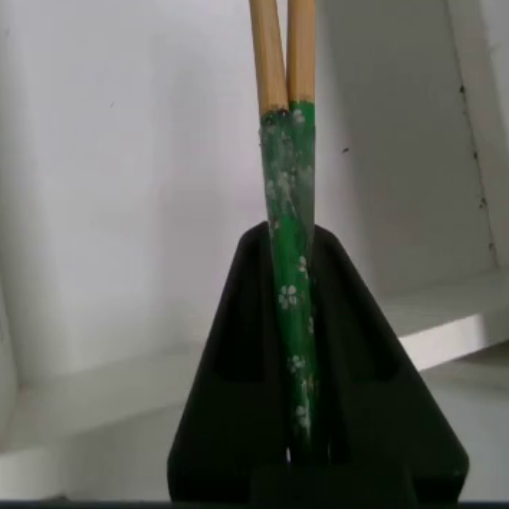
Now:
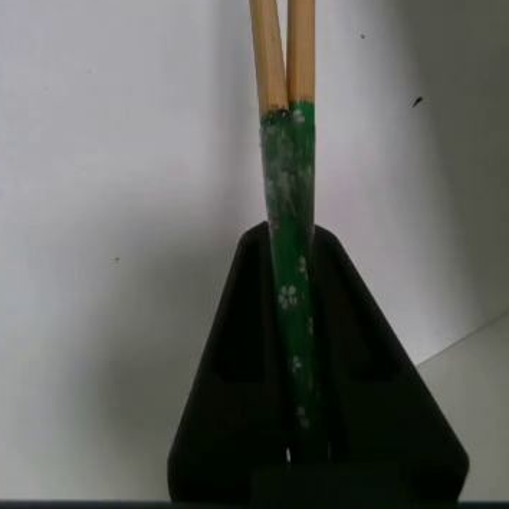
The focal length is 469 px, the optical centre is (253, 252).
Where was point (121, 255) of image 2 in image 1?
[165, 199]
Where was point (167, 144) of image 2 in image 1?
[202, 146]
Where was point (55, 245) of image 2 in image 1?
[131, 184]
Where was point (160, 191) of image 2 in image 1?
[193, 170]
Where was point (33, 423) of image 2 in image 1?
[95, 282]
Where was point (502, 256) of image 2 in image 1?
[395, 261]
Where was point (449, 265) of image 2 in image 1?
[359, 257]
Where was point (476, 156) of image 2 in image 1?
[382, 195]
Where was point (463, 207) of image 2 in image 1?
[371, 224]
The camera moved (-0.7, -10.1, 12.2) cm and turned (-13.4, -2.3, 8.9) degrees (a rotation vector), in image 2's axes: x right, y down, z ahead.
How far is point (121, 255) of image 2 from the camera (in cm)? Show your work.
Match in image 1: (165, 199)
Lens distortion: small
With the camera's turn undone = (165, 199) rotated by (13.4, 2.3, -8.9) degrees = (164, 98)
Parallax in y = 98 - 255 = -157 px
Pixels from centre = 98 - 252 = -154 px
Depth = (focal length * move down - pixels from centre * move ahead) / parallax = (469 * (-10.1) - (-154) * 12.2) / (-157) = (-4736.9 - (-1878.8)) / (-157) = -2858.1 / (-157) = 18.2 cm
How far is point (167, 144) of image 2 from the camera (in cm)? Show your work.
Match in image 1: (202, 146)
Lens distortion: small
With the camera's turn undone = (202, 146) rotated by (13.4, 2.3, -8.9) degrees = (192, 32)
Parallax in y = 32 - 144 = -112 px
Pixels from centre = 32 - 252 = -220 px
Depth = (focal length * move down - pixels from centre * move ahead) / parallax = (469 * (-10.1) - (-220) * 12.2) / (-112) = (-4736.9 - (-2684)) / (-112) = -2052.9 / (-112) = 18.3 cm
